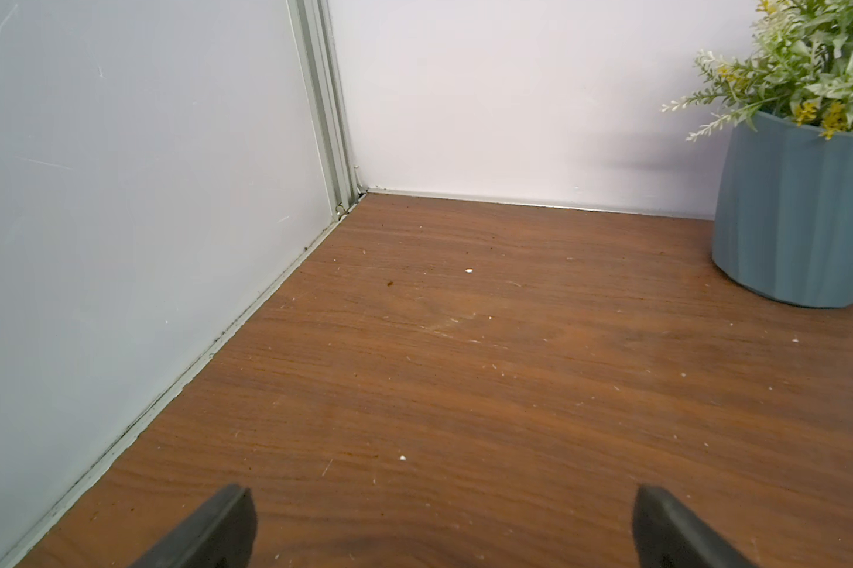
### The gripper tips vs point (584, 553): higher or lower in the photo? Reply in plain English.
The gripper tips are higher in the photo.

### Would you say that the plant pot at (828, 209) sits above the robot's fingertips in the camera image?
Yes.

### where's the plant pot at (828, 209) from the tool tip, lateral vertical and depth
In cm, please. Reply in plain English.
24.9 centimeters right, 0.3 centimeters up and 17.5 centimeters forward in the gripper frame.

